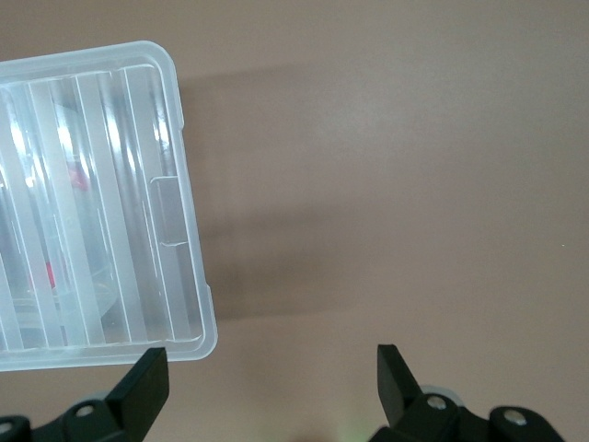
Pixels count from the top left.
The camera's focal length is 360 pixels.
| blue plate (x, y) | not in the image |
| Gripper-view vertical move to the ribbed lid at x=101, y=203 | up |
